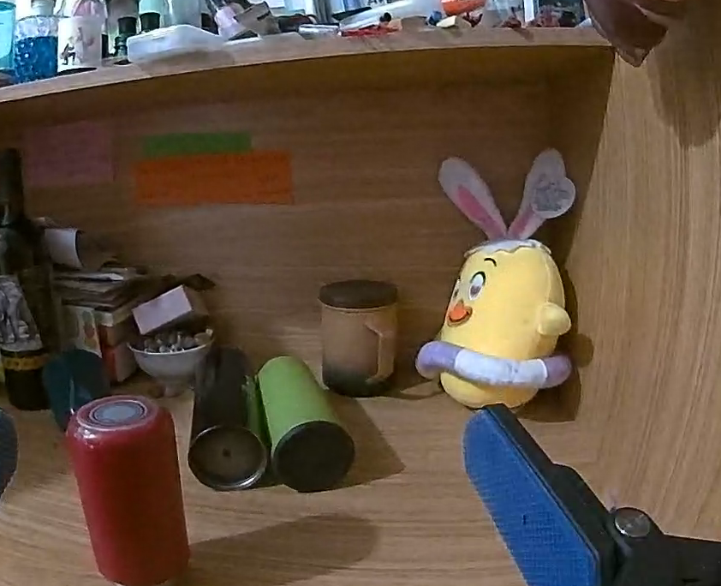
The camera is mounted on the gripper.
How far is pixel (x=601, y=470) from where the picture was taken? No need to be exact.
0.43 metres.
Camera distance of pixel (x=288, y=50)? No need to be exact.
0.39 metres.
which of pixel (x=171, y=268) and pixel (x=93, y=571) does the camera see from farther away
Pixel (x=171, y=268).
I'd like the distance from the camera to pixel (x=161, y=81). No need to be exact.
0.42 metres.
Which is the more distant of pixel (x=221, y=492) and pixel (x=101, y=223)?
Pixel (x=101, y=223).
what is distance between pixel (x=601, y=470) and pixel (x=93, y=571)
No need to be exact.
0.42 metres.
